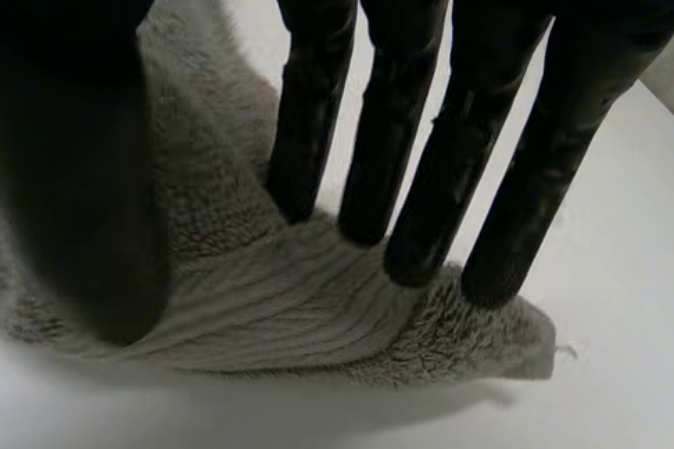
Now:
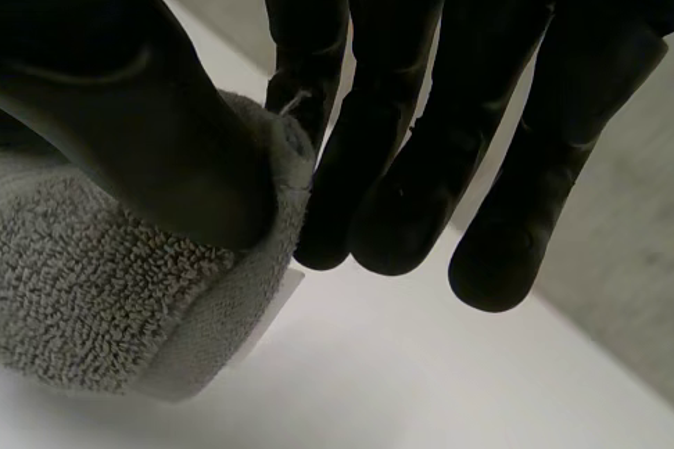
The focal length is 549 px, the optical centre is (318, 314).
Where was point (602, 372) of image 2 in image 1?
out of view
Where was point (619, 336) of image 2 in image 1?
out of view
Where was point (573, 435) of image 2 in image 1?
out of view
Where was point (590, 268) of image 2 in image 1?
out of view
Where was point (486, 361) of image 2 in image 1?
out of view
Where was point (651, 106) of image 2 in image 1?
out of view
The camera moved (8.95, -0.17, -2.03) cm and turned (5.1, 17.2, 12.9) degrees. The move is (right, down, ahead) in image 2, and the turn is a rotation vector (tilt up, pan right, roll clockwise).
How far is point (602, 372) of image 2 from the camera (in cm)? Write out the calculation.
Same point in image 1: out of view, so can't triangulate
Estimated depth ≈ 55.6 cm
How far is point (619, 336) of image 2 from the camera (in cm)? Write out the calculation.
Same point in image 1: out of view, so can't triangulate
Estimated depth ≈ 59.5 cm
